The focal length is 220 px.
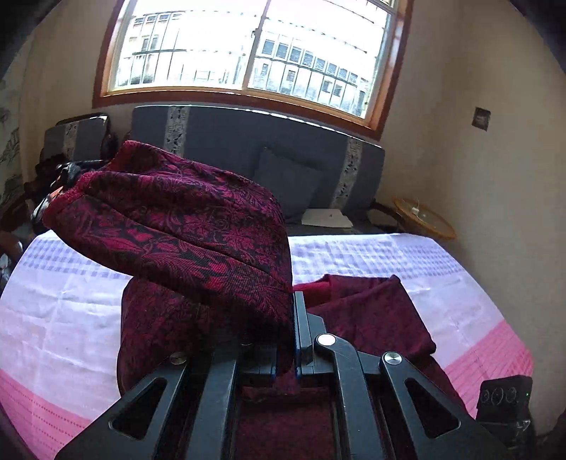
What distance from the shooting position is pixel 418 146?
1472mm

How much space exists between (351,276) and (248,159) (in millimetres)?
879

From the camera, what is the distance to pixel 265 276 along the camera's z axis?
95mm

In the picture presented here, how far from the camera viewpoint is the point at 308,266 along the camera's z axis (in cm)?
43.3

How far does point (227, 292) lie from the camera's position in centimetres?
7.6

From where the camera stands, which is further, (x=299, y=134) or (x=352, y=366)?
(x=299, y=134)

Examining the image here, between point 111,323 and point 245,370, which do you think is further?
point 111,323

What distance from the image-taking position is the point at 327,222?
1206 mm

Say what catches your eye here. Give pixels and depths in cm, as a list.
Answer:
- dark red patterned garment [184, 226]: 9.1 cm
- worktop [371, 255]: 52.1 cm

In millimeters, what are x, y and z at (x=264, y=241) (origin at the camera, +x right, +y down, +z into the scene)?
(-10, 1, 112)

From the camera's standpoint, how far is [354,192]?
1319 millimetres

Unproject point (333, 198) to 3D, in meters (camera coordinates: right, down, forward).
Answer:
(0.301, -0.260, 1.307)

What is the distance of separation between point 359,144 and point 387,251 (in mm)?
888

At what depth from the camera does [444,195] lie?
1.47 m

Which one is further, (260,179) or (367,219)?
(367,219)

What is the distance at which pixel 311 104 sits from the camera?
1210 millimetres

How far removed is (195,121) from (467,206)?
1.95 metres

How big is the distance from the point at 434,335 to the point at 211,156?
45.02 inches
